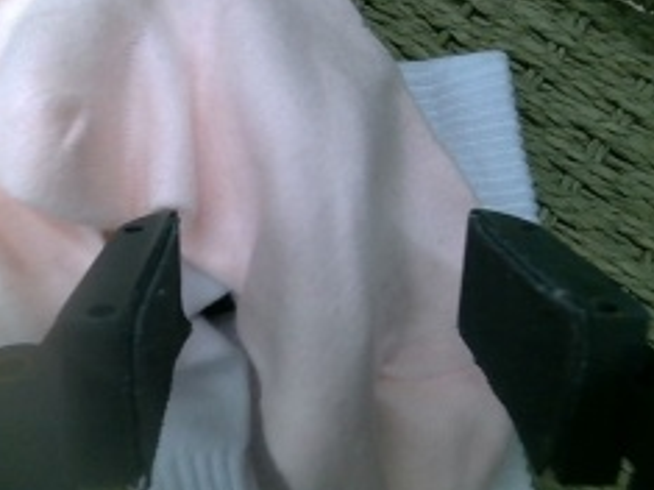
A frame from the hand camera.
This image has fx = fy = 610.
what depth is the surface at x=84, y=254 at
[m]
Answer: I'd estimate 0.095 m.
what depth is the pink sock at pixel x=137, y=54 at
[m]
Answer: I'd estimate 0.109 m.
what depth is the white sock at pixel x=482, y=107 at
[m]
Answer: I'd estimate 0.150 m.
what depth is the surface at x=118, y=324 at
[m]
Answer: I'd estimate 0.067 m.
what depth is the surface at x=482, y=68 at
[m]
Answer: I'd estimate 0.152 m.
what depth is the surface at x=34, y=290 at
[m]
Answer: I'd estimate 0.107 m.
